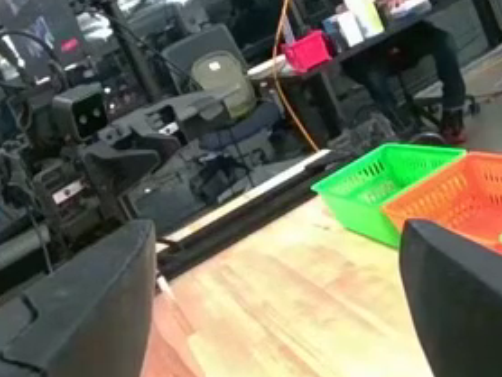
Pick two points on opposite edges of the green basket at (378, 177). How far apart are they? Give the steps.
Physical size ~ 12.1 cm
Edge pixels: (347, 228), (406, 144)
Size in the image = sqrt((406 - 347)**2 + (228 - 144)**2) = 103 px
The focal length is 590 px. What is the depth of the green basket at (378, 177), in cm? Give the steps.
Depth = focal length * physical size / size in the image = 590 * 12.1 / 103 = 69.3 cm
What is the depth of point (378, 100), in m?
3.417
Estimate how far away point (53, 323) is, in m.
0.067
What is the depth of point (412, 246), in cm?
9.9
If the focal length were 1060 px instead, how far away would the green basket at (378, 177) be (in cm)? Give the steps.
Depth = focal length * physical size / size in the image = 1060 * 12.1 / 103 = 124.5 cm
